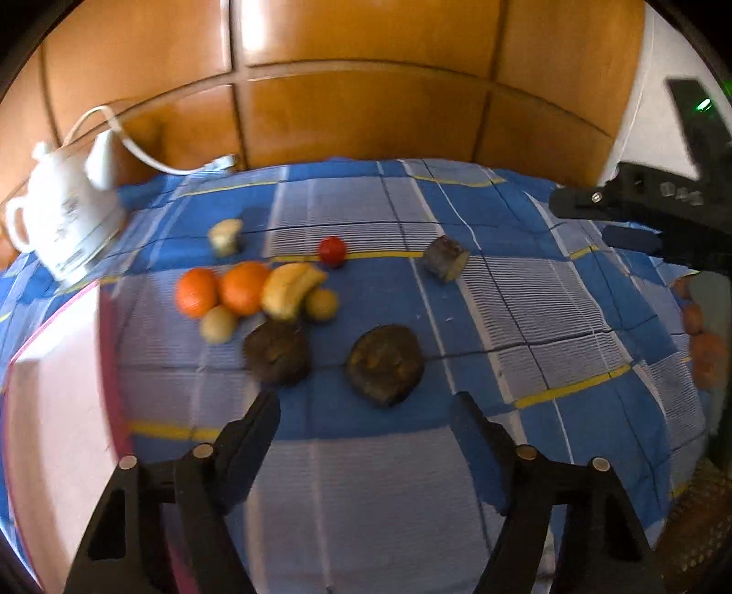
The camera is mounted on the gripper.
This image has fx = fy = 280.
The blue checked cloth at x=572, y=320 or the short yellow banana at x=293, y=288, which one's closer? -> the short yellow banana
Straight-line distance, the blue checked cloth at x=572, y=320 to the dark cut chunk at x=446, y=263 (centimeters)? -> roughly 14.4 cm
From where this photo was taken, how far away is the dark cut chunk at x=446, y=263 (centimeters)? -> roughly 21.8 cm
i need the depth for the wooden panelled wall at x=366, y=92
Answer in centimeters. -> roughly 30.8 cm
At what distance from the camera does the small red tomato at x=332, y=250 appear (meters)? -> roughly 0.227 m
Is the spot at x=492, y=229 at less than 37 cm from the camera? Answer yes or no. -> yes
